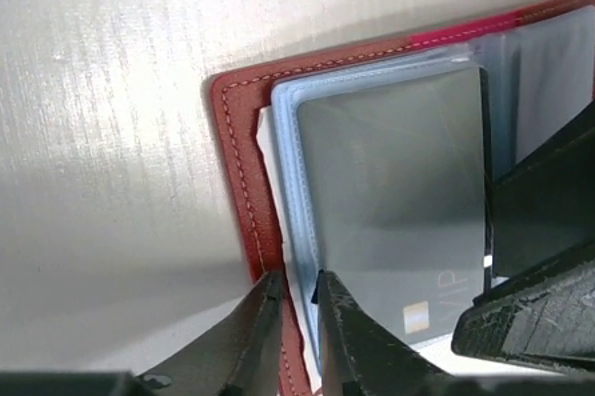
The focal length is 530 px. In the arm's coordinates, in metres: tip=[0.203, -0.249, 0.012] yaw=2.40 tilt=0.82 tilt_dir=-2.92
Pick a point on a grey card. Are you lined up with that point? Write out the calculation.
Grey card: pixel (394, 152)
Going straight down, the gripper lands at: (295, 280)
Gap right in the picture ≈ 0.031 m
Gap up in the picture ≈ 0.035 m
Picture right, in the arm's axes = (cos(yaw), sin(yaw)) = (cos(2.40), sin(2.40)) = (-0.737, 0.675)
Picture up, in the arm's axes = (-sin(yaw), cos(yaw)) = (-0.675, -0.737)
Move = gap right × picture right + gap up × picture up = 0.031 × (-0.737, 0.675) + 0.035 × (-0.675, -0.737) = (-0.046, -0.005) m
Goal = tip + move = (0.203, -0.249) + (-0.046, -0.005) = (0.157, -0.254) m
Distance to move = √((-0.046)² + (-0.005)²) = 0.046 m
Lined up (within 0.02 m)? 0.046 ≥ 0.02, so no
